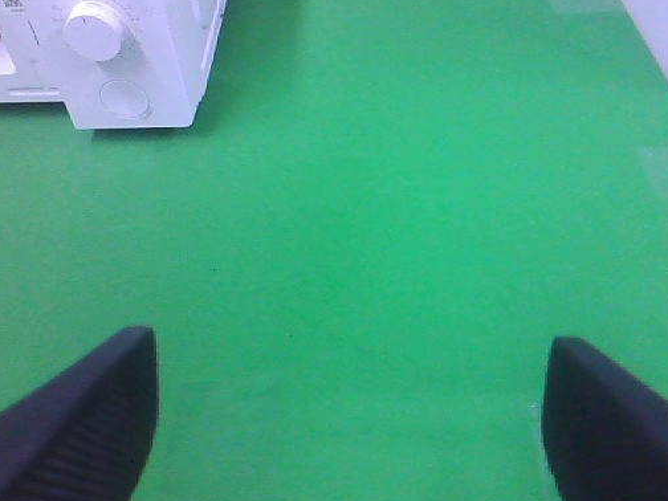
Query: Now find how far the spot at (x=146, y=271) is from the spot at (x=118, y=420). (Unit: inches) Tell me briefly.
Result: A string stretched from the spot at (x=118, y=420) to the spot at (x=146, y=271) would measure 14 in.
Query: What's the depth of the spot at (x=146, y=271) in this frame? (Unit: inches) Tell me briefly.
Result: In camera coordinates, the spot at (x=146, y=271) has a depth of 17 in.
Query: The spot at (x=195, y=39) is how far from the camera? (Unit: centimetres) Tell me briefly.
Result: The z-distance from the camera to the spot at (x=195, y=39) is 51 cm.
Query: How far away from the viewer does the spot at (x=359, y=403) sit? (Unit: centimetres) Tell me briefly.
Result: Seen from the camera, the spot at (x=359, y=403) lies at a depth of 37 cm.
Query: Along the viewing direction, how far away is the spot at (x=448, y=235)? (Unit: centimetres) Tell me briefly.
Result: The distance from the camera to the spot at (x=448, y=235) is 45 cm.
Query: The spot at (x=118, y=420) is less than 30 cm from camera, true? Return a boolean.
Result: true
